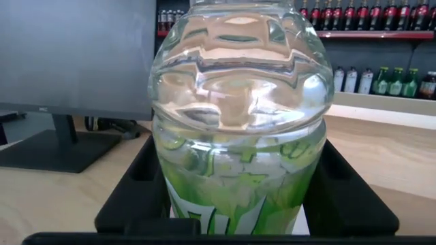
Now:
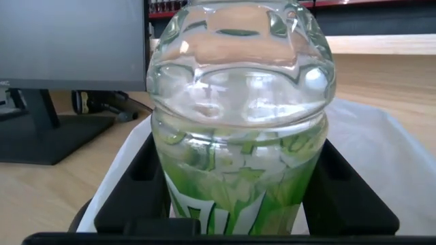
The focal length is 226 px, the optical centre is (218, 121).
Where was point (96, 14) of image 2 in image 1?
[118, 64]
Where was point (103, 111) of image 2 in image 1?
[110, 129]
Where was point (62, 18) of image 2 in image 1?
[92, 64]
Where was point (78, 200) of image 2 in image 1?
[100, 200]
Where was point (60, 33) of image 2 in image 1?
[90, 74]
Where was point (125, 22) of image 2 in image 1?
[139, 71]
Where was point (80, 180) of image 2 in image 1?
[100, 185]
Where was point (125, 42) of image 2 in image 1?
[138, 85]
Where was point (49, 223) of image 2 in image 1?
[84, 213]
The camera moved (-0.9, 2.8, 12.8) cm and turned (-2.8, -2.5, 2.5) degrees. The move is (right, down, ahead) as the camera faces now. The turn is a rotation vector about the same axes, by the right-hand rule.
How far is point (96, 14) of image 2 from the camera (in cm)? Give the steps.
Same point in image 1: (118, 64)
Lens distortion: small
Corrected for the turn = (118, 64) rotated by (2.8, 2.5, -2.5) degrees = (126, 57)
Shift in y = 57 - 14 = 43 px
Pixels from centre = 57 - 121 = -64 px
Depth = (focal length * move down - pixels from centre * move ahead) / shift = (226 * 2.8 - (-64) * 12.8) / 43 = (632.8 - (-819.2)) / 43 = 1452 / 43 = 33.8 cm
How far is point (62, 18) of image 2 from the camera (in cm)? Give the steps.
Same point in image 1: (92, 64)
Lens distortion: small
Corrected for the turn = (92, 64) rotated by (2.8, 2.5, -2.5) degrees = (101, 59)
Shift in y = 59 - 18 = 41 px
Pixels from centre = 59 - 121 = -62 px
Depth = (focal length * move down - pixels from centre * move ahead) / shift = (226 * 2.8 - (-62) * 12.8) / 41 = (632.8 - (-793.6)) / 41 = 1426.4 / 41 = 34.8 cm
